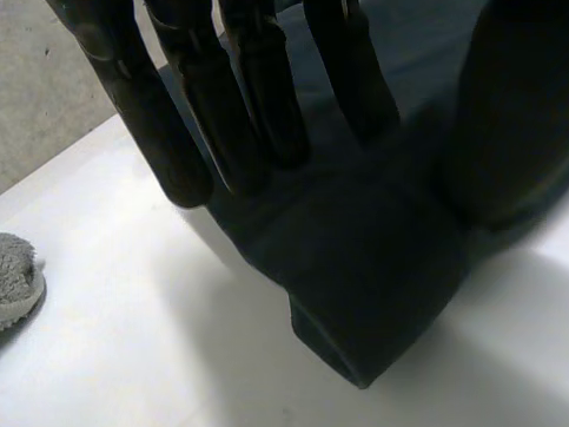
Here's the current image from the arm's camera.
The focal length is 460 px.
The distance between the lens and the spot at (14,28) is 54.7 centimetres.
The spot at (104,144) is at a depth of 53.6 centimetres.
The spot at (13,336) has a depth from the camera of 23.6 centimetres.
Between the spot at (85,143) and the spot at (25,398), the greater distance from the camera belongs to the spot at (85,143).
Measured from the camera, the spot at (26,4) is 54.6 centimetres away.
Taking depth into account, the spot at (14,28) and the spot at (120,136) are 17.5 centimetres apart.
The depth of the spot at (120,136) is 53.0 centimetres.
